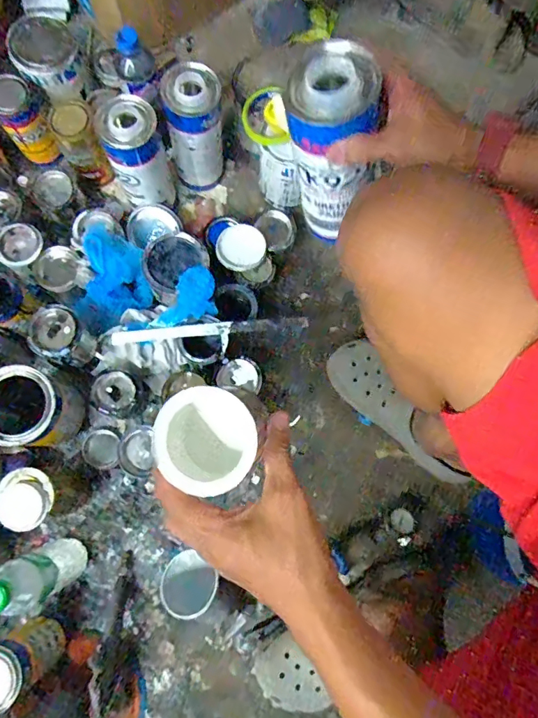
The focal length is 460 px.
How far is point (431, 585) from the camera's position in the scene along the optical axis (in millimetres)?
656

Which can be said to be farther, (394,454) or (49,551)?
(394,454)

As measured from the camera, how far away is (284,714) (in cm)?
66.5

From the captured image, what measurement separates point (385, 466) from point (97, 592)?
48.5 centimetres

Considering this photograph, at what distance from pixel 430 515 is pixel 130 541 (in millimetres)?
462

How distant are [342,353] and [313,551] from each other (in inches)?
18.67

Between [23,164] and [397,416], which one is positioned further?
[23,164]

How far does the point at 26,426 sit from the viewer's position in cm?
62.6

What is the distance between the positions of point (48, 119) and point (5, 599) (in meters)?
0.665

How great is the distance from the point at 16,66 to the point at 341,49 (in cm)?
57.4

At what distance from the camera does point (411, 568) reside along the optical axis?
674mm

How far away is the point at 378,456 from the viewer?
0.755 meters

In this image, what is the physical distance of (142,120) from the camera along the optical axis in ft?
2.088

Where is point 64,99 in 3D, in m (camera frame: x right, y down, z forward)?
(-0.322, -0.409, 0.731)

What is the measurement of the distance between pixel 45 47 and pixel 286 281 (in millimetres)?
521

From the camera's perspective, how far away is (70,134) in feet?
2.384

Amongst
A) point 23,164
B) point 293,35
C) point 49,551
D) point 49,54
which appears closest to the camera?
point 49,551

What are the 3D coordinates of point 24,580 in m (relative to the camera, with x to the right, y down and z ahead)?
(-0.283, 0.256, 0.537)

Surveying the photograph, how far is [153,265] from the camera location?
0.708 m

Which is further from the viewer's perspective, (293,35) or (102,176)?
(293,35)

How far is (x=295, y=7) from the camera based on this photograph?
0.857m

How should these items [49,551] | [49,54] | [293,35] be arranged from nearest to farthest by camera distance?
[49,551], [49,54], [293,35]

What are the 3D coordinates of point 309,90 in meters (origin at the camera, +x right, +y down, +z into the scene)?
(0.034, -0.221, 0.383)
